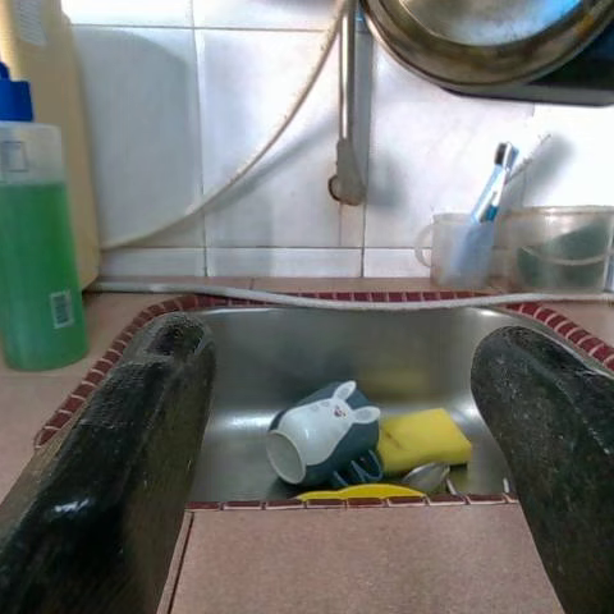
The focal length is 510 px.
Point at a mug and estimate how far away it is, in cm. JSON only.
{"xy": [322, 440], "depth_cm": 47.7}
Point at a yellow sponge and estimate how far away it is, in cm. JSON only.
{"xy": [418, 438], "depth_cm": 53.6}
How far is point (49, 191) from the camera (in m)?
0.347
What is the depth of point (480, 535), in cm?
22.7
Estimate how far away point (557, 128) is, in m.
0.600
